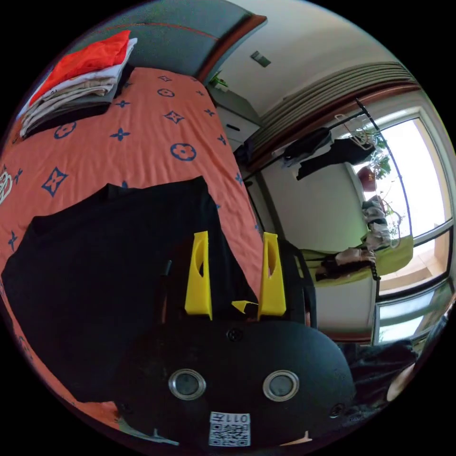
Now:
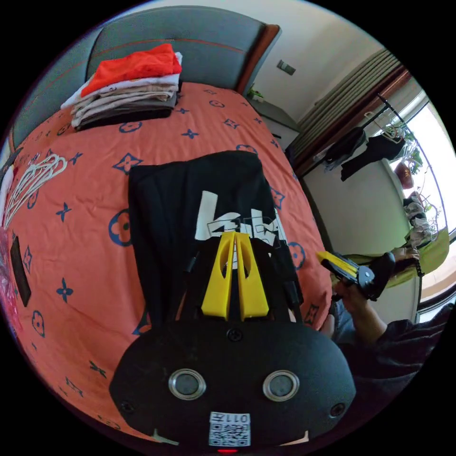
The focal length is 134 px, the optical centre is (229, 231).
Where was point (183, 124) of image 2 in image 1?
[116, 122]
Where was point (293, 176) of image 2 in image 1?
[237, 180]
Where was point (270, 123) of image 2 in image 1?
[228, 114]
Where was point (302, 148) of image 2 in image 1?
[262, 142]
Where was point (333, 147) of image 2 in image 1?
[293, 144]
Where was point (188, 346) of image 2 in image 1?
on the gripper
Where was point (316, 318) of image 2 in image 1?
hidden
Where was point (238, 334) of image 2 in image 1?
on the gripper
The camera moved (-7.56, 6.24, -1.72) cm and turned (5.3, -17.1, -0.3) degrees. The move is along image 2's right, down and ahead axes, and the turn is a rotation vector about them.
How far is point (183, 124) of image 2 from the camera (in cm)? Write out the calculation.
Same point in image 1: (116, 122)
Lens distortion: too large to triangulate
Depth ~ 31.0 cm
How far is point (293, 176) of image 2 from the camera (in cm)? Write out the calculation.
Same point in image 1: (237, 180)
Lens distortion: too large to triangulate
Depth ~ 39.9 cm
